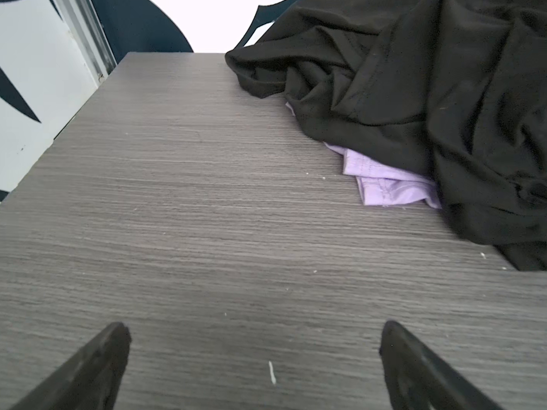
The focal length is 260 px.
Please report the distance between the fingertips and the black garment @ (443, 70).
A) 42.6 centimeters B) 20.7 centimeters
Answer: B
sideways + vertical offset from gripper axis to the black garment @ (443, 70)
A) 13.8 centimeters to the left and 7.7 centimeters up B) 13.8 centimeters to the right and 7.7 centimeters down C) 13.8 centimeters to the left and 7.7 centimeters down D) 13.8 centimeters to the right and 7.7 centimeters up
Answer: D
